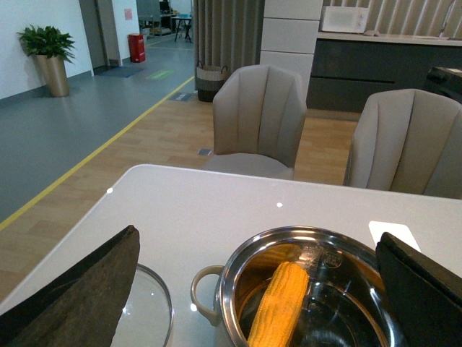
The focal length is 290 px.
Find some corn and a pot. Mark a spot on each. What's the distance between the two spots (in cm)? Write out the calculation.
Corn: pixel (280, 303), depth ~ 36.7 cm
Pot: pixel (317, 246), depth ~ 41.6 cm
Gap across the image ~ 8.8 cm
Depth gap = 41.6 - 36.7 = 4.9 cm
Total distance = sqrt(gap across the image**2 + depth gap**2) = sqrt(8.8**2 + 4.9**2) = 10.1 cm
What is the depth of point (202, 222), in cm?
65.6
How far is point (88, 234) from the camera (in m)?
0.609
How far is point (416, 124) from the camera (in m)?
1.049
